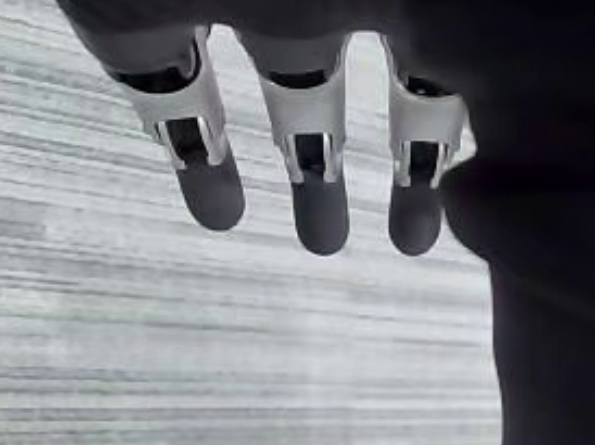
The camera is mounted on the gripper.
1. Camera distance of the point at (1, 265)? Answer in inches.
Approximately 23.0 in
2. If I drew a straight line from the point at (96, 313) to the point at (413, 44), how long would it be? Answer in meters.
Approximately 0.569 m
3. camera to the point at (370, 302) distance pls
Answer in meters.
Approximately 0.682 m
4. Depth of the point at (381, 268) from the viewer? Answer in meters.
Approximately 0.696 m
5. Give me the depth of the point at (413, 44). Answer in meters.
Approximately 0.065 m
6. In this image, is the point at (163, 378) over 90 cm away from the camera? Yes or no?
No
